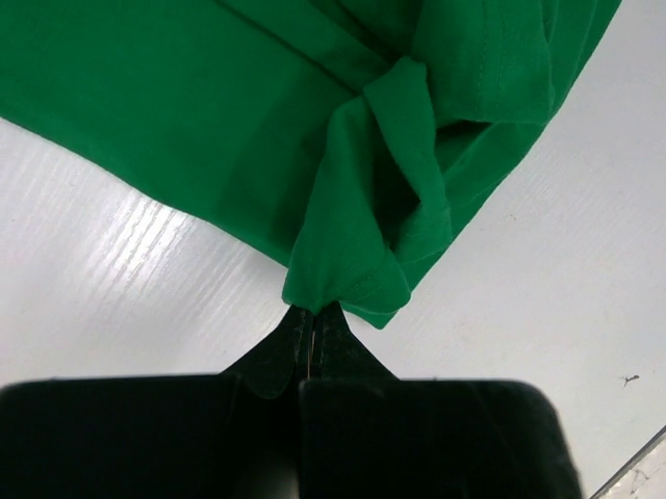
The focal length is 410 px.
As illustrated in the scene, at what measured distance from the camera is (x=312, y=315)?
0.391 ft

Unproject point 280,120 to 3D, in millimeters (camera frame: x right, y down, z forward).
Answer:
(-25, -61, 183)

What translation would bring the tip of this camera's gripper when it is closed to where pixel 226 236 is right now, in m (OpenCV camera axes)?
(-0.048, -0.026, 0.052)

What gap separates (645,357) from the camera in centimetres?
29.6

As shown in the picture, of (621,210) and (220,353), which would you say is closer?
(220,353)

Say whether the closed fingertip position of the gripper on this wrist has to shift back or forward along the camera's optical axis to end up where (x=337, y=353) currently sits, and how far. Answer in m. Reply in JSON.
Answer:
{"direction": "back", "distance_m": 0.060}

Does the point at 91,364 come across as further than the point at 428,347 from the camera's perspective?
No

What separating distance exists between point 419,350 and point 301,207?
0.393ft

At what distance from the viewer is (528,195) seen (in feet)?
0.75

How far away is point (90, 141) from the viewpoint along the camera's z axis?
0.17 meters

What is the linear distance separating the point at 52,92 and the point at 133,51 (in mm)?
36

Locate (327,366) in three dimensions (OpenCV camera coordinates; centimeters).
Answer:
(-0.2, 2.2, 8.2)

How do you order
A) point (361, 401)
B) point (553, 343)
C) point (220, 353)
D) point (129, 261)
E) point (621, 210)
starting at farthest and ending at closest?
point (553, 343) > point (621, 210) > point (220, 353) > point (129, 261) > point (361, 401)

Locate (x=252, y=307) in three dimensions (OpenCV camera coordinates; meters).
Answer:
(-0.045, 0.028, 0.217)

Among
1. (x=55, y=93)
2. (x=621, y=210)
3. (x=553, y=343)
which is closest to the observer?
(x=55, y=93)

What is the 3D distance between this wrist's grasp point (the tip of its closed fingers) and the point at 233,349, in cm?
9.7

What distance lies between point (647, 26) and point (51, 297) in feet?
1.07

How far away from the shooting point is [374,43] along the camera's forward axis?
0.584 ft

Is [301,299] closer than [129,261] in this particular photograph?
Yes

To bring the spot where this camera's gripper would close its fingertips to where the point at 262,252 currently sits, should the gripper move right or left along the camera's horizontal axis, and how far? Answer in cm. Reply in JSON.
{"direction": "left", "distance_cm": 3.1}

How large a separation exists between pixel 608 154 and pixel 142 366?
0.932 ft

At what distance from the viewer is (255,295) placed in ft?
0.71

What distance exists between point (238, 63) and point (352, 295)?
112 mm

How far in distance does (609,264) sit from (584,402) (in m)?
0.11

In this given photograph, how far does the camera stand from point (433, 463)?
0.03 metres

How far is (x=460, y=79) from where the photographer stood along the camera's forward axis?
13.2 cm

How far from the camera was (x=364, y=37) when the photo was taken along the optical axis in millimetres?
177
